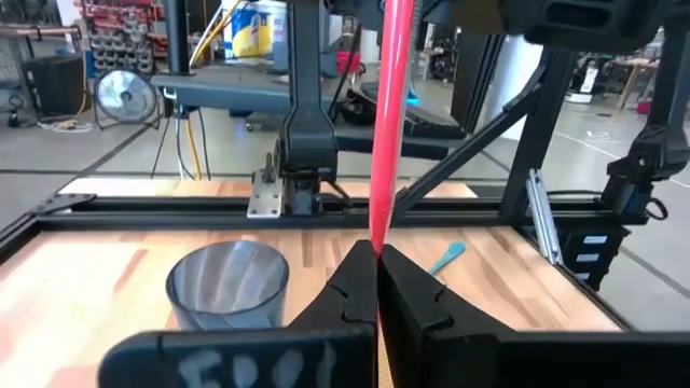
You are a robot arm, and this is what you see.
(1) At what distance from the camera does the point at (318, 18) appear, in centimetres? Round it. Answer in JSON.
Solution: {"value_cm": 46}
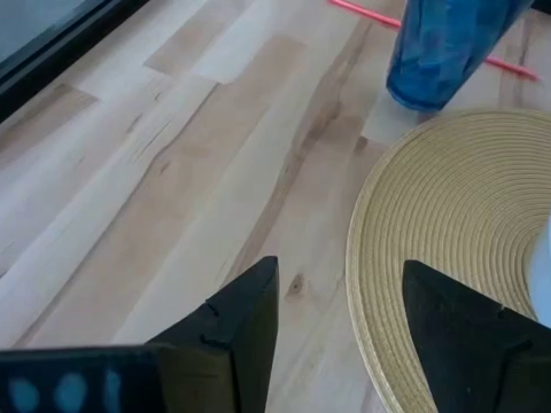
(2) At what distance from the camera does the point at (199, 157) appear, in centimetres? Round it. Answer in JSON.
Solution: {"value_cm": 32}
